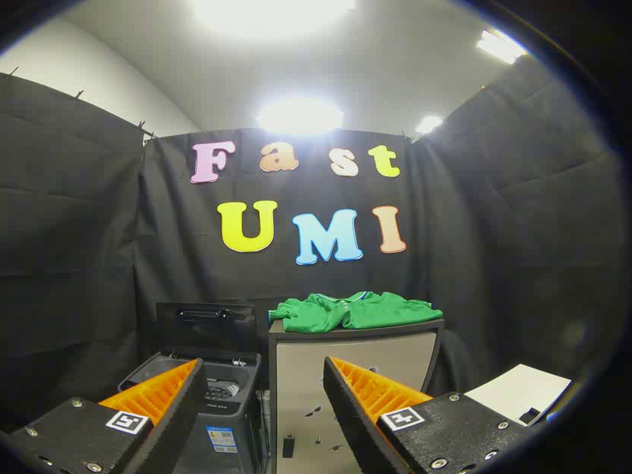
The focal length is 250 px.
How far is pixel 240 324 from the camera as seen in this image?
2.279ft

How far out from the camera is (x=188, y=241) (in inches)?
45.73

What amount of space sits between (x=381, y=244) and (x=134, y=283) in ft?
4.389

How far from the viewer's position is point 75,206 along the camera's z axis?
0.626 meters

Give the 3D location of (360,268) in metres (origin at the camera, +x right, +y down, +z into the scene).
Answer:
(0.247, 0.191, 1.318)

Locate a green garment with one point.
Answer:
[354,311]

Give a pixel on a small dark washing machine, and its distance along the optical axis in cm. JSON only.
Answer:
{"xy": [224, 430], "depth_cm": 37.0}

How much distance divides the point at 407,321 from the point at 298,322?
0.771 feet

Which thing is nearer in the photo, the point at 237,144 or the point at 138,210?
the point at 138,210

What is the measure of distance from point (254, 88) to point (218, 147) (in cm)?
162.7

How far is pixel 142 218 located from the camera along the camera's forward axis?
41.64 inches

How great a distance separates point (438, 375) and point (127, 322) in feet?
5.435

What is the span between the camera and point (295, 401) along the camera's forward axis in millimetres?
432

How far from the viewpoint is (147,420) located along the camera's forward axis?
4.8 cm

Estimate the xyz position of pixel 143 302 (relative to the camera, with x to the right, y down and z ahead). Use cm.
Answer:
(-83.9, 36.3, 95.9)

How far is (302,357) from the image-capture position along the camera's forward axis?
0.445 meters

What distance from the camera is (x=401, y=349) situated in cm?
46.3

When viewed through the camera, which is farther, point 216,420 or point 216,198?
point 216,198

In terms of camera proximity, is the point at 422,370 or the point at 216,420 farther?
the point at 422,370

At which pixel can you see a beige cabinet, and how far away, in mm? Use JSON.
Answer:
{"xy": [304, 388], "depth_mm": 436}
